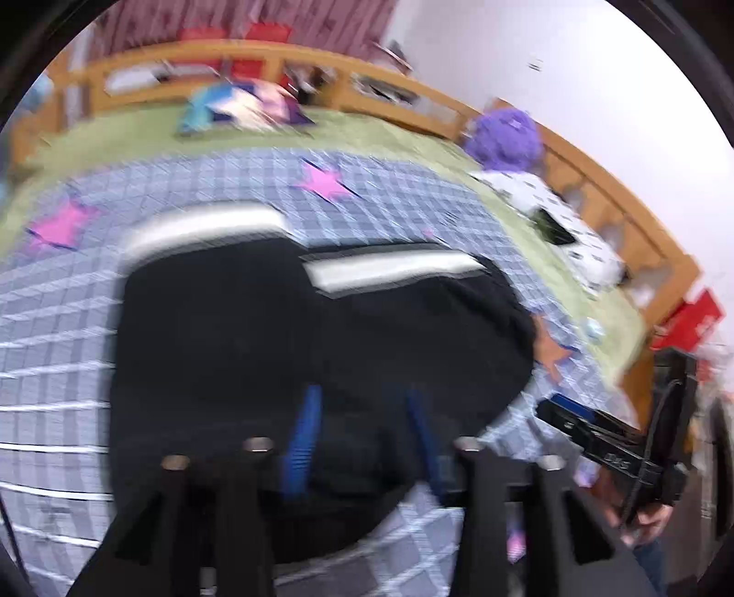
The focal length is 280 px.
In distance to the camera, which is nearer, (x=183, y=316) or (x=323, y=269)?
(x=183, y=316)

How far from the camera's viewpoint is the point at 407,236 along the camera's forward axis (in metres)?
0.45

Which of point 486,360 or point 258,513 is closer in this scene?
point 258,513

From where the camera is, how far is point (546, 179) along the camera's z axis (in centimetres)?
100.7

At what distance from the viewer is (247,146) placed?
0.51 metres

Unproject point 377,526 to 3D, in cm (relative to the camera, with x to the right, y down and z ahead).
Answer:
(1.1, 15.6, 17.2)

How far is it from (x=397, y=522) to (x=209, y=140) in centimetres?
75.6

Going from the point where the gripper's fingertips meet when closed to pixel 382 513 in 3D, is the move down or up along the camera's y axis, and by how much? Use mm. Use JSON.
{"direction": "down", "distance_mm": 108}

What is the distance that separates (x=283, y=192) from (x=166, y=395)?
14.18 inches

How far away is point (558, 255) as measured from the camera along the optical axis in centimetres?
71.4

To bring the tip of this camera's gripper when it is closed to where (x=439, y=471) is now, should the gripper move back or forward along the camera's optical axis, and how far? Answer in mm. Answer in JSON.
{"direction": "back", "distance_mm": 62}

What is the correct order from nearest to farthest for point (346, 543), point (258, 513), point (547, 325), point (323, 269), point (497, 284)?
1. point (258, 513)
2. point (346, 543)
3. point (323, 269)
4. point (497, 284)
5. point (547, 325)

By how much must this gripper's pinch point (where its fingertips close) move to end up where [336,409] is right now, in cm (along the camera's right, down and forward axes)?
(-2.0, 3.5, 7.9)

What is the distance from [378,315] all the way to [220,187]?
332 millimetres

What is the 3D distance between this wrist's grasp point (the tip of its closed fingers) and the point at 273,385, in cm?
10.3

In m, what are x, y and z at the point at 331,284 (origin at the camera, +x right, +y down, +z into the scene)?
(-0.032, -0.036, 0.286)

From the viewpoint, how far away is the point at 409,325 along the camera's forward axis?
0.29 meters

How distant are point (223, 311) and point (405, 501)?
0.22m

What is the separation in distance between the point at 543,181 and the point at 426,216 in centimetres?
99.9

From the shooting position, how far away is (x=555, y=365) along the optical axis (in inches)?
14.39

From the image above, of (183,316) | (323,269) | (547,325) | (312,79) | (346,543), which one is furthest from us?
(312,79)

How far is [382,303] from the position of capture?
29.7 centimetres

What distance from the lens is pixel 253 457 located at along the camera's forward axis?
0.07 meters

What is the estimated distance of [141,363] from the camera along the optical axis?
0.17 m

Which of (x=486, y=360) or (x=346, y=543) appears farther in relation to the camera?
(x=486, y=360)

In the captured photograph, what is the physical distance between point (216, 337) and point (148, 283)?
3.59 inches

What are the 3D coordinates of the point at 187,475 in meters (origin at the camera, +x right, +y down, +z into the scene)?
(-0.049, 0.043, 0.059)
